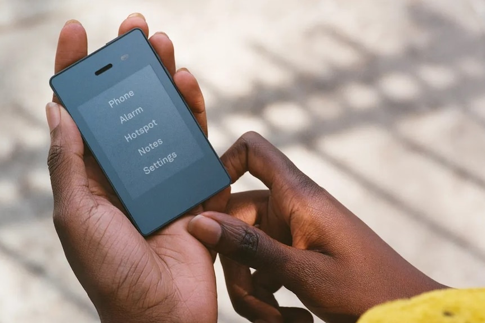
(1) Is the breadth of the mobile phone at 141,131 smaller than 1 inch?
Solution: no
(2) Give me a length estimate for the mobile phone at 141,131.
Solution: 3.7 inches
